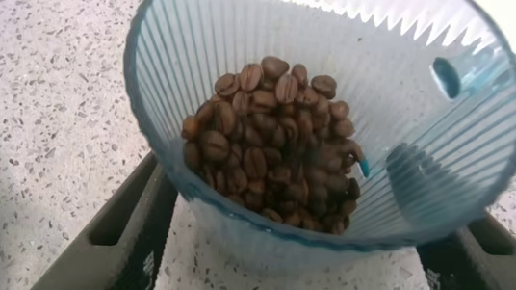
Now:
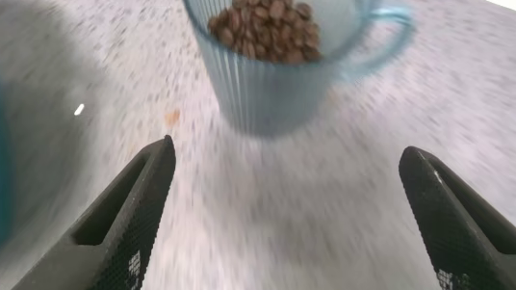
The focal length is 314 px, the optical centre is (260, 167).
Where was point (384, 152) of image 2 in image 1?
hidden
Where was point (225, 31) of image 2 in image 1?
[209, 136]
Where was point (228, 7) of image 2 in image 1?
[209, 98]
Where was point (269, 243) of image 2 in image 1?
out of view
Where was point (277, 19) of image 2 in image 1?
[286, 108]
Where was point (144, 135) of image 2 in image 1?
out of view
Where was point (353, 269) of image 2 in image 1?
out of view
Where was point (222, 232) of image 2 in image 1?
out of view
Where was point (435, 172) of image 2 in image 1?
on the gripper
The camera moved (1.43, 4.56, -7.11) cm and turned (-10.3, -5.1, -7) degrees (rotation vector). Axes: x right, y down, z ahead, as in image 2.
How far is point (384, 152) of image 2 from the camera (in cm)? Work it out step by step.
Same point in image 1: hidden, so can't triangulate
Estimated depth ≈ 23.3 cm
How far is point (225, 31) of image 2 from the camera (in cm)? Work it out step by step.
Same point in image 1: (209, 136)
Lens distortion: small
Corrected for the turn = (209, 136) rotated by (10.3, 5.1, 7) degrees = (244, 74)
Parallax in y = 74 - 31 = 43 px
Pixels from centre = 74 - 167 = -93 px
Depth = (focal length × move down - pixels from centre × move ahead) / parallax = (314 × 4.56 - (-93) × (-7.11)) / 43 = (1431.84 - 661.23) / 43 = 770.61 / 43 = 17.9 cm
